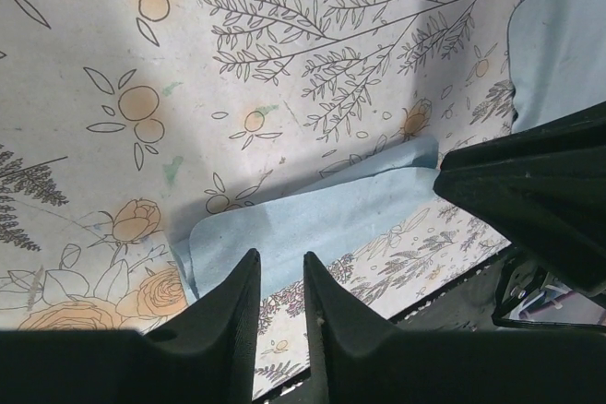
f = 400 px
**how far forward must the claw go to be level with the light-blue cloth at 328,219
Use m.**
0.035m

